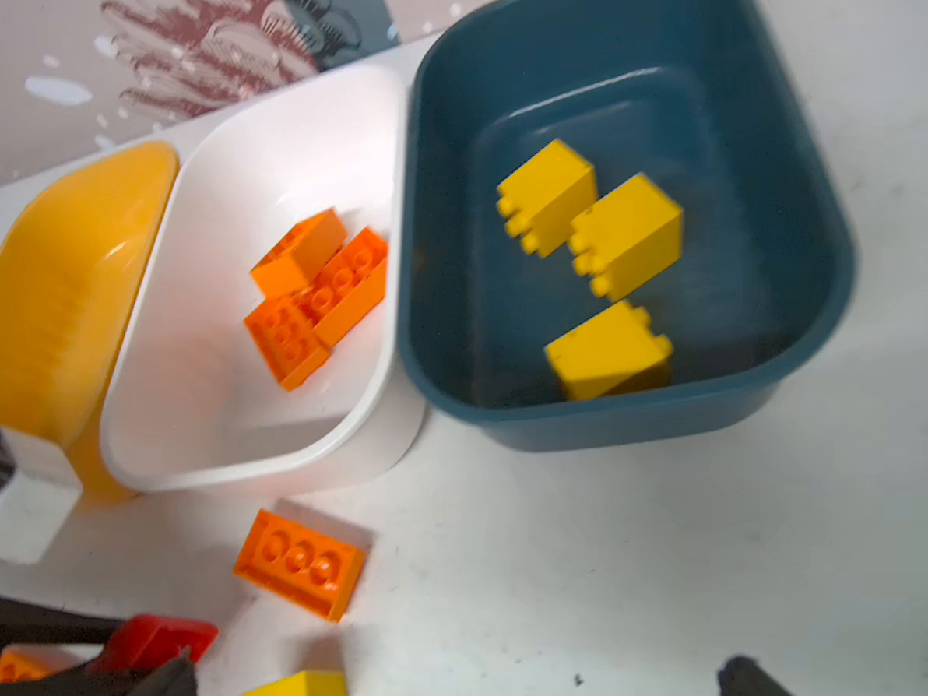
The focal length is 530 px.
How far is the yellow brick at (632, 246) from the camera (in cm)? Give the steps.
Actual span ≈ 4.3 cm
Endpoints: (600, 200), (654, 276)
Apparent span = √((654 − 600)² + (276 − 200)²) = 93 px
Depth = focal length × actual span / apparent span = 530 × 4.3 / 93 = 24.5 cm
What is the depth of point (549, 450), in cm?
22.9
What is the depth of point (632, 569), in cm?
21.3
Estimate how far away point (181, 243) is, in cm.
32.6
